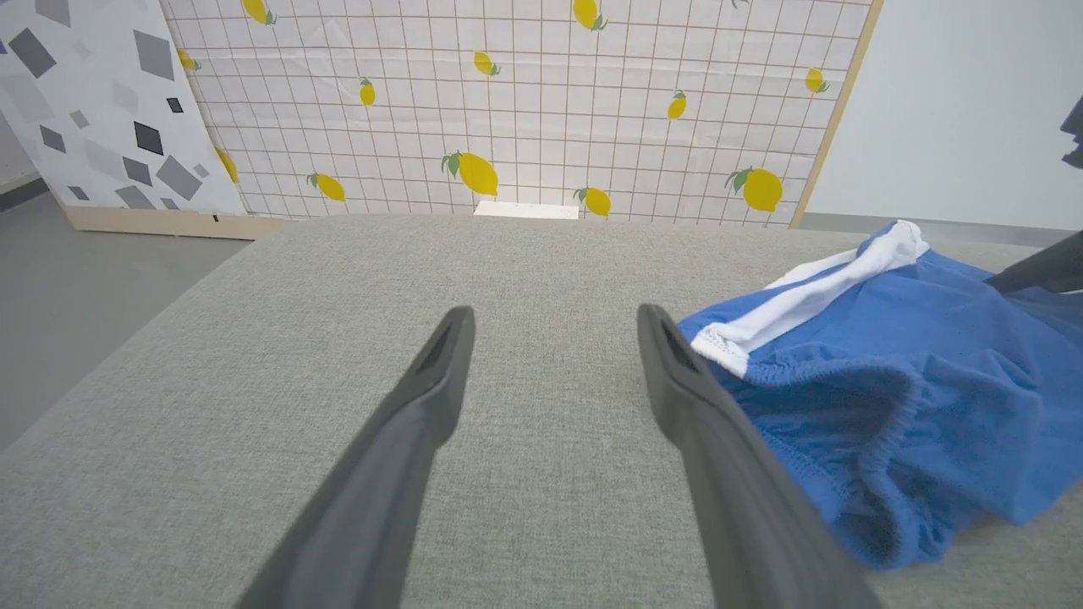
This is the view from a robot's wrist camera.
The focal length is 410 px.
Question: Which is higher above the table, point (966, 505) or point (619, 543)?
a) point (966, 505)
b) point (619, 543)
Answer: a

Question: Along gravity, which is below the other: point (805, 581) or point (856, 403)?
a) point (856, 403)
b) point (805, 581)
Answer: a

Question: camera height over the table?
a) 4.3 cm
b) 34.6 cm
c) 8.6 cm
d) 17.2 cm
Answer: d

